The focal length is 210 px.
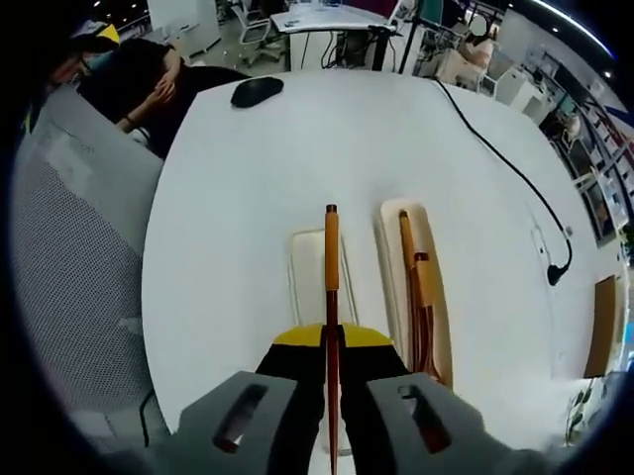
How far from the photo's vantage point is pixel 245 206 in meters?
0.215

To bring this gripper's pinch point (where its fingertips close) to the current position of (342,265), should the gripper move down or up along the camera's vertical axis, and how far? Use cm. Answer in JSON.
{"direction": "up", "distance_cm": 2.3}

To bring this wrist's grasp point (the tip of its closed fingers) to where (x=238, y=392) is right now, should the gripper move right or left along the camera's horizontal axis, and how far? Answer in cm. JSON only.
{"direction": "left", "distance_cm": 4.1}

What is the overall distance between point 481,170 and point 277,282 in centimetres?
34.0

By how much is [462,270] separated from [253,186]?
255 mm

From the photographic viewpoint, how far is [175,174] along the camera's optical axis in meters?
0.233

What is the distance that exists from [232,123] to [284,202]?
0.603ft

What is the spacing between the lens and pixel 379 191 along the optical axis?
231mm

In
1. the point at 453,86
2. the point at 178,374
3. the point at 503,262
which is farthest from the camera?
the point at 453,86

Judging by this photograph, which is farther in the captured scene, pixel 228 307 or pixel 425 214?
pixel 425 214

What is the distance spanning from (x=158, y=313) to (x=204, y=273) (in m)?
0.080

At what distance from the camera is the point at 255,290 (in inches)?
7.08

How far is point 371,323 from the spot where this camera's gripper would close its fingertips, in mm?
60

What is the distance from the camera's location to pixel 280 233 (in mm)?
204

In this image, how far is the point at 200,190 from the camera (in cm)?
22.2

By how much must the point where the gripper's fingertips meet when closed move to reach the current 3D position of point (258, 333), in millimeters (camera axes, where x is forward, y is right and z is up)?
(36, -74, -37)

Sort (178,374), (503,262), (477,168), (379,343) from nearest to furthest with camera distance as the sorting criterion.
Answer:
(379,343), (178,374), (503,262), (477,168)

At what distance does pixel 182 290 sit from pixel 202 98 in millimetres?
388

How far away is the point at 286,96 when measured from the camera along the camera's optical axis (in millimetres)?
309

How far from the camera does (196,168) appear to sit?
0.237 m

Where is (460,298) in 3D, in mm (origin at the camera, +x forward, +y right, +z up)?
(184, 141, -73)

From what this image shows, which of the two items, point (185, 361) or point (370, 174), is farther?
point (370, 174)

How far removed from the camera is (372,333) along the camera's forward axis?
9.1cm

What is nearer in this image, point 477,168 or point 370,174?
point 370,174

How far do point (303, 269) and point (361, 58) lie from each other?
246.2cm

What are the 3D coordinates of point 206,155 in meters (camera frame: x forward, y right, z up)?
(0.246, -0.171, 0.105)

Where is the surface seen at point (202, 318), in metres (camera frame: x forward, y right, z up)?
(0.164, -0.121, -0.085)
